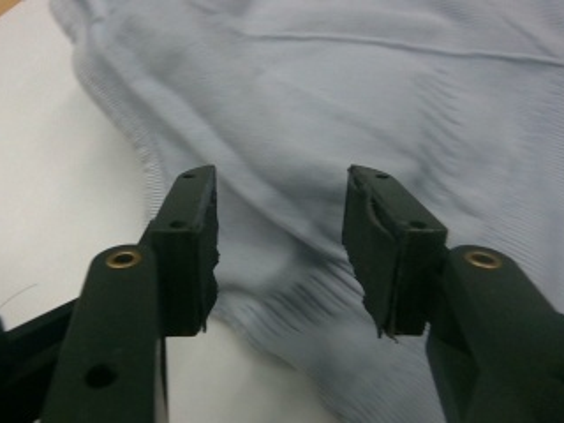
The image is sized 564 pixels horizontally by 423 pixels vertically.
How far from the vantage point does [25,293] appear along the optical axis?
0.509 ft

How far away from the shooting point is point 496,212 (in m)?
0.144

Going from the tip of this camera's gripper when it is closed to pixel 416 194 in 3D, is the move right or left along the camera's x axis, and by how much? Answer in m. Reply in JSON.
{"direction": "right", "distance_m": 0.046}

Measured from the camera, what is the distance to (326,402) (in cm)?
11.8

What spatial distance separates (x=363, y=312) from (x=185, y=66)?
0.134m

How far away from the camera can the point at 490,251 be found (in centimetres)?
7.9

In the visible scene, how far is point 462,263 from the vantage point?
0.246 ft

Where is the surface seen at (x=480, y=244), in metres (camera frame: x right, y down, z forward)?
(0.069, 0.011, 0.139)

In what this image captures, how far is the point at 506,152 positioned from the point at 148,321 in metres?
0.151

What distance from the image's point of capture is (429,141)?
0.153 metres

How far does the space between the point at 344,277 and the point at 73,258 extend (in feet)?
0.388

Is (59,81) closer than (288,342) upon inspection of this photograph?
No

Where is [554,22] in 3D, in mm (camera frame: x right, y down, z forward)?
(127, -89, 188)

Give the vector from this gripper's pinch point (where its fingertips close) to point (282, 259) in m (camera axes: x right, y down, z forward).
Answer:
(-0.002, 0.014, 0.015)

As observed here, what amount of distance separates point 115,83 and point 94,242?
74mm

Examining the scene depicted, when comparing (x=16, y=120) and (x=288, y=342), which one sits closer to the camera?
(x=288, y=342)

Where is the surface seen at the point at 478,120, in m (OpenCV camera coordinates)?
(0.080, -0.037, 0.162)

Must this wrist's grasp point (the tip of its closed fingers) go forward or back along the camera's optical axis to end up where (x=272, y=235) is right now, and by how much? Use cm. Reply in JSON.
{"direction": "forward", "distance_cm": 2.1}

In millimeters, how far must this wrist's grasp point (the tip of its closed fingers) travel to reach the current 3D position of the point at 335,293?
27

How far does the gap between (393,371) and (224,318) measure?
0.184 feet

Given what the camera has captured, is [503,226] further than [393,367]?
Yes

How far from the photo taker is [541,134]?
15.9 cm

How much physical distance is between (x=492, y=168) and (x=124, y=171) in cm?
16.1

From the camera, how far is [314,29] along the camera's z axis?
0.655 feet

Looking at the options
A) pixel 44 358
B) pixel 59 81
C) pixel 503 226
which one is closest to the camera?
pixel 44 358

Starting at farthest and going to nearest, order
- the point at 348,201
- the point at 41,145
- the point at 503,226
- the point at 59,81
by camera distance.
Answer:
1. the point at 59,81
2. the point at 41,145
3. the point at 503,226
4. the point at 348,201

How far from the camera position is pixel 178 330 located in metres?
0.081
